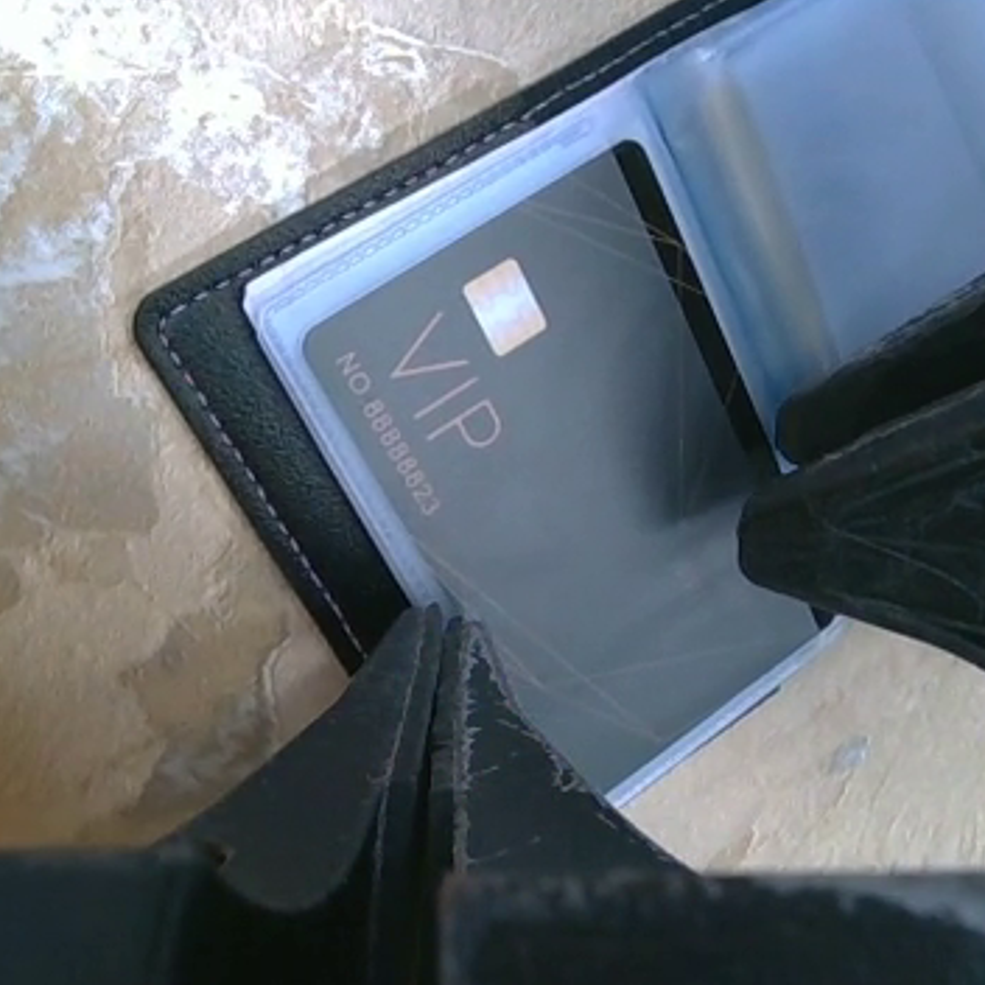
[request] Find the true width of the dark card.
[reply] Something like 5 centimeters.
